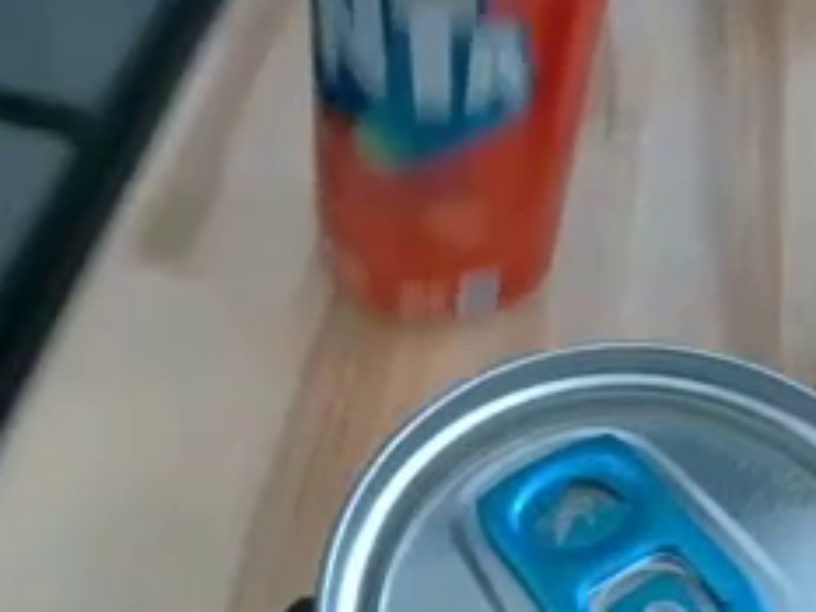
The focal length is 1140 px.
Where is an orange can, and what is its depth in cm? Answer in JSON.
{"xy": [457, 75], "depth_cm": 23.5}
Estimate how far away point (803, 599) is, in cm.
8.8
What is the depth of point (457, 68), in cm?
23.3
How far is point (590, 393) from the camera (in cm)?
9.4
